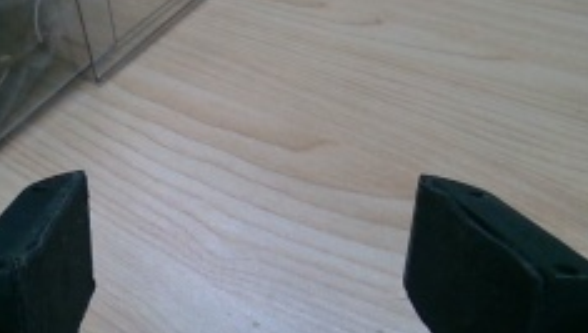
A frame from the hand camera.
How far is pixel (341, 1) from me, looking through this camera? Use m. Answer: Roughly 0.317 m
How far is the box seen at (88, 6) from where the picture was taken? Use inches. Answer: Roughly 9.1 in
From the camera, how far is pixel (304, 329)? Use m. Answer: Roughly 0.181 m
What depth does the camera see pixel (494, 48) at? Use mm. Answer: Roughly 294 mm
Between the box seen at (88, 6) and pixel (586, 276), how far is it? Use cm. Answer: Roughly 21.7 cm
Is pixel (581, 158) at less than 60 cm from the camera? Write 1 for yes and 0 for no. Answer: 1
